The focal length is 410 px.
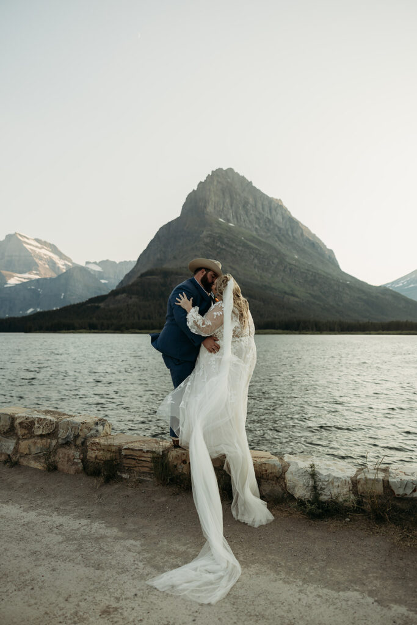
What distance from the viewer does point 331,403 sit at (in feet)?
97.6

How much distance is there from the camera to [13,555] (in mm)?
4137

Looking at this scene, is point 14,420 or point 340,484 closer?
point 340,484

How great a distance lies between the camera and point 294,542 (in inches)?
173

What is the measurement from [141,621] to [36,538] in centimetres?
196

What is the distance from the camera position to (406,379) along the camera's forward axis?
42219mm

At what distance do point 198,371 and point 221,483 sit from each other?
152cm

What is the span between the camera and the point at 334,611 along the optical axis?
328cm

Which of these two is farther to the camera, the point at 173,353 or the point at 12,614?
the point at 173,353

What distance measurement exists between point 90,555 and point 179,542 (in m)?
0.95

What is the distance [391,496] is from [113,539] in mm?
3229

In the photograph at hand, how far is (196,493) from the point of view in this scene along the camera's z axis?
4.52 meters

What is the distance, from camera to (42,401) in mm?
27781

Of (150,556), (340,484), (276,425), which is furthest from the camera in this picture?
(276,425)

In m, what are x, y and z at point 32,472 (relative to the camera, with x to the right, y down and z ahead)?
(-2.84, 2.58, 6.58)

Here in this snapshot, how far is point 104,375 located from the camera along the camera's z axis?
44.3m

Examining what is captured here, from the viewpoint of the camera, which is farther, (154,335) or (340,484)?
(154,335)

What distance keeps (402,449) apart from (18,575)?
17.4 m

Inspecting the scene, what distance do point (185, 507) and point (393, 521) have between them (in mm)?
2494

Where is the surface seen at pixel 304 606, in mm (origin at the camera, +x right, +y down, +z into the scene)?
(783, 2407, 3326)

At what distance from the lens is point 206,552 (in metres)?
4.17

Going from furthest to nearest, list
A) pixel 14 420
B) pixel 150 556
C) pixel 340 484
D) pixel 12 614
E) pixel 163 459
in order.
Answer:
pixel 14 420 → pixel 163 459 → pixel 340 484 → pixel 150 556 → pixel 12 614

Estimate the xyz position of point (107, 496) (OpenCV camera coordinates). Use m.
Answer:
(-1.42, 2.58, 5.70)
